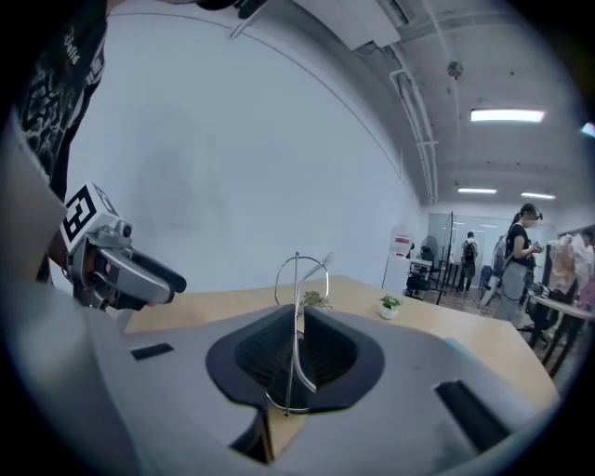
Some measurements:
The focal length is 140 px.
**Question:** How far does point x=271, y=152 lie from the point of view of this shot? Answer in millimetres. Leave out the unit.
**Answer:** 604

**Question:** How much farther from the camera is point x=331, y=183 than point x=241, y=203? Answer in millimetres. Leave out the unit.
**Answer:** 337

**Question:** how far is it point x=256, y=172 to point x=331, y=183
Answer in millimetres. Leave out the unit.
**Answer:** 516

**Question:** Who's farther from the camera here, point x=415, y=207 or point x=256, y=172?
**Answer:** point x=415, y=207

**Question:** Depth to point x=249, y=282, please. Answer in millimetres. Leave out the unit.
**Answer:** 594

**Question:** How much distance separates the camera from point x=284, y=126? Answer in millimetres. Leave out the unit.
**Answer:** 628

